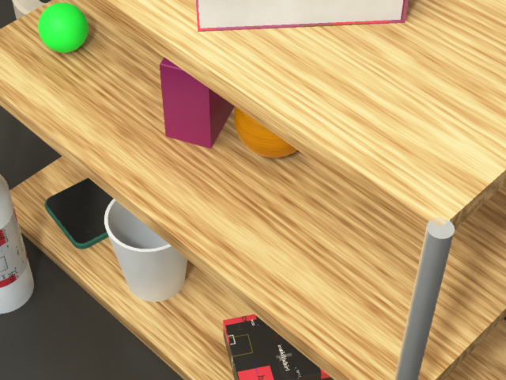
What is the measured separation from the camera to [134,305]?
0.944m

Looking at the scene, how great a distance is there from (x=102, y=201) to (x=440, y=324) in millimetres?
434

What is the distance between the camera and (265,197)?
77.5 cm

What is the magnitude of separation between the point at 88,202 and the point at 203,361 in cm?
21.8

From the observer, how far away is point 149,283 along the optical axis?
0.916 metres

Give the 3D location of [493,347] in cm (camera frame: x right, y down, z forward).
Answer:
(21.9, 14.4, 91.5)

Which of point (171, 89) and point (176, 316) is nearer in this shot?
point (171, 89)

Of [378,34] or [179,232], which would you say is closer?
[378,34]

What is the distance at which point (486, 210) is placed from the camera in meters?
0.767

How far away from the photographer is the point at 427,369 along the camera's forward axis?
675mm

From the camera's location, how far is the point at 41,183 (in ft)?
3.427

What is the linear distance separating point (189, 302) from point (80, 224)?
142 millimetres

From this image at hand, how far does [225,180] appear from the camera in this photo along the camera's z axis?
78.7 centimetres

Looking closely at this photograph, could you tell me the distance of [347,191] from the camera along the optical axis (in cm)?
78.0

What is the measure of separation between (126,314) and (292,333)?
0.927 feet

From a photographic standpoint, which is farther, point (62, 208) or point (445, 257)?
point (62, 208)

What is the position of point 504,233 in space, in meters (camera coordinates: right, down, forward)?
(0.188, 0.032, 0.753)

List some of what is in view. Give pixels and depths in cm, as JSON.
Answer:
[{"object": "ball", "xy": [62, 27], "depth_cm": 85.4}]
